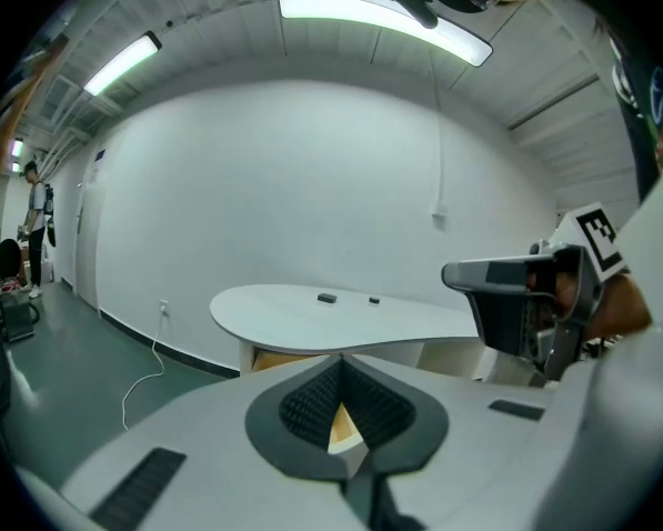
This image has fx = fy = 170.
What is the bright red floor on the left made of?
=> The floor on the left is green rather than bright red, and I can't tell for certain what it's made of.
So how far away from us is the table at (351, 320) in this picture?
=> approximately 48.1 cm
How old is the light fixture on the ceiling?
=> The photo can't show how old the light fixture is.
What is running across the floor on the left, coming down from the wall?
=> A white cable
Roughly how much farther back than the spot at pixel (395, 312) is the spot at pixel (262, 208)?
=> approximately 28.3 cm
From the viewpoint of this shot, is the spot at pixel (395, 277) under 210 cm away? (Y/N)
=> Y
